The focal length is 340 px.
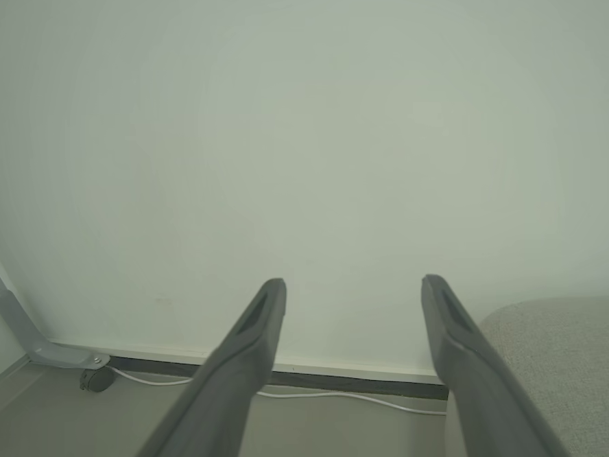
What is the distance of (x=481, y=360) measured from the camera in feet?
0.24

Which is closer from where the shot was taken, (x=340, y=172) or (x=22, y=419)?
(x=340, y=172)

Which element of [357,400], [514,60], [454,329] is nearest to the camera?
[454,329]

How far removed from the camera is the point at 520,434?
5.4 cm

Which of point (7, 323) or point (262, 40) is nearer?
point (262, 40)

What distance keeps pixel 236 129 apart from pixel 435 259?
369 mm

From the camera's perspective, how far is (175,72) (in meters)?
0.53

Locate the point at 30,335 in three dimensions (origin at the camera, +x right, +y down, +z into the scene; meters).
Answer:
(-0.641, 0.252, 0.845)

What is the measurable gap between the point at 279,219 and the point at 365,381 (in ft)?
1.29

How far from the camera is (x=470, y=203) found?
47.6 cm

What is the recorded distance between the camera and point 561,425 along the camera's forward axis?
21.7cm

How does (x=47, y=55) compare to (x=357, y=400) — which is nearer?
(x=47, y=55)

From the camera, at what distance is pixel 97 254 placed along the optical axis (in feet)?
2.40

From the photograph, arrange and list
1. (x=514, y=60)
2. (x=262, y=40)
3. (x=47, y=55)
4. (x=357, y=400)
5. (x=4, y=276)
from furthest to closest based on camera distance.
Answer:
(x=4, y=276)
(x=357, y=400)
(x=47, y=55)
(x=262, y=40)
(x=514, y=60)

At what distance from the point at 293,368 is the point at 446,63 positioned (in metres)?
0.62

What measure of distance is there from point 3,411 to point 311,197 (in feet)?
2.85

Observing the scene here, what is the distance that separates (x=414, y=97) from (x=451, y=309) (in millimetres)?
416

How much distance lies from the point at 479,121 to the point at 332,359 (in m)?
0.52

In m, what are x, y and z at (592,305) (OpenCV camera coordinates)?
(0.320, 0.085, 0.330)

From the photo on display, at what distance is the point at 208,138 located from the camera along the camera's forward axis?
556 millimetres

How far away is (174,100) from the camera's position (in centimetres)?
54.6

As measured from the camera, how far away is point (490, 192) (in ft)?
1.51

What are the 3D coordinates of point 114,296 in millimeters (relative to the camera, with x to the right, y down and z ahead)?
(-407, 148, 775)
